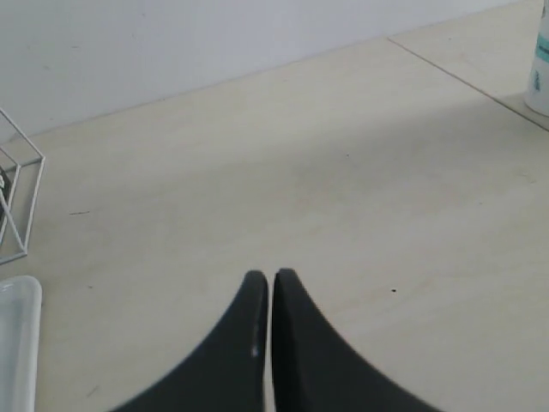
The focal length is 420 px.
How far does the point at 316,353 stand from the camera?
0.253 ft

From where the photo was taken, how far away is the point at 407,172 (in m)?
0.407

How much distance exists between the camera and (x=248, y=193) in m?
0.426

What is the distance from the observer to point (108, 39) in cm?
57.7

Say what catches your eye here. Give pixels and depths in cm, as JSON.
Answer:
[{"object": "white bottle", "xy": [540, 69], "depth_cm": 42.6}]

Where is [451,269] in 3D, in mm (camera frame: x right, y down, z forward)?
(130, 60, 311)

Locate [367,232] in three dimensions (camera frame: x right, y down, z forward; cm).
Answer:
(7.9, 3.7, 35.5)

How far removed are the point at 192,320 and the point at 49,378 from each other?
10.5cm

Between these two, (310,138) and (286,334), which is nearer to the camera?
(286,334)

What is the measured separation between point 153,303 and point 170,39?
39.9 centimetres

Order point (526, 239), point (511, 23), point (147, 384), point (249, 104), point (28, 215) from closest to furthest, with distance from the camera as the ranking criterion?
point (147, 384) < point (526, 239) < point (28, 215) < point (249, 104) < point (511, 23)

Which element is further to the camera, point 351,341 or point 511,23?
point 511,23

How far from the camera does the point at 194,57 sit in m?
0.620

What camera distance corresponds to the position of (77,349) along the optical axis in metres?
0.316

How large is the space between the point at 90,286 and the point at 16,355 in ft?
0.235

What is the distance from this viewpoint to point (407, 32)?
681mm

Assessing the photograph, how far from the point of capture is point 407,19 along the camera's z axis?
0.672m

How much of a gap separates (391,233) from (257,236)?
0.375 feet
